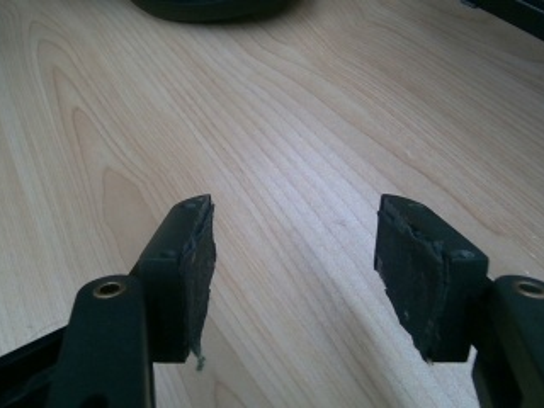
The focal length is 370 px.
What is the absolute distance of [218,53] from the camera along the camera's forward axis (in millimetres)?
231

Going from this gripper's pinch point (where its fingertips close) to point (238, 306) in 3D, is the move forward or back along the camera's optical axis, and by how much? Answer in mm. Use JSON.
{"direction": "forward", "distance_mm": 44}

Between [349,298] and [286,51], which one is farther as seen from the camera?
[286,51]

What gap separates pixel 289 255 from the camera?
0.536ft

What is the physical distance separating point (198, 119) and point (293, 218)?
0.276 feet

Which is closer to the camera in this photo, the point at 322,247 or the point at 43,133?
the point at 322,247

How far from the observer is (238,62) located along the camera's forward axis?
225 millimetres

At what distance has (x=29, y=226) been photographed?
0.638ft

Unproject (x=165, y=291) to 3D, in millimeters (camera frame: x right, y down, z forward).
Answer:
(-21, 17, 71)

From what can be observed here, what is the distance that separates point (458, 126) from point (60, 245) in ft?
0.679

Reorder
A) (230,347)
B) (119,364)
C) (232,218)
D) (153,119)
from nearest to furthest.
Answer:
(119,364)
(230,347)
(232,218)
(153,119)

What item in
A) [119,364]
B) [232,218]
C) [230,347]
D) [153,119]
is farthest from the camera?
[153,119]

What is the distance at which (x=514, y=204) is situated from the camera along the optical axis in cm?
15.7

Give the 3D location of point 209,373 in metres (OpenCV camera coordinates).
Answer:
(-0.025, 0.068, 0.147)

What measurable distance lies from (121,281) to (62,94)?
219 mm

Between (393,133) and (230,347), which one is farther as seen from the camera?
(393,133)

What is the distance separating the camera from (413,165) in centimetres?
17.4

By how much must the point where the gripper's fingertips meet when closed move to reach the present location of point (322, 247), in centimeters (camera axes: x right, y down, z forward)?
(1.5, 1.1, 5.0)

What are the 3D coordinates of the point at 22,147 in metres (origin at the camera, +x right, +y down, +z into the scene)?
(-0.154, -0.035, 0.223)

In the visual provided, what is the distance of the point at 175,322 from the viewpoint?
73mm

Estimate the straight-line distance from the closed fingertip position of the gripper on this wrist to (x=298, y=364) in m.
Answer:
0.062

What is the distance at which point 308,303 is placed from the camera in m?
0.153

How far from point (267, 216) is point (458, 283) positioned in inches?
4.30

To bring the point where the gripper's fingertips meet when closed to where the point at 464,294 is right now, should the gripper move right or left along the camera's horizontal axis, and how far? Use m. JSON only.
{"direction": "right", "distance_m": 0.031}

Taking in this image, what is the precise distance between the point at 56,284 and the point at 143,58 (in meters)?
0.152

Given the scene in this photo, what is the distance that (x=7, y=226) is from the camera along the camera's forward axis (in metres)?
0.197

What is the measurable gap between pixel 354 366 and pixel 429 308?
74 millimetres
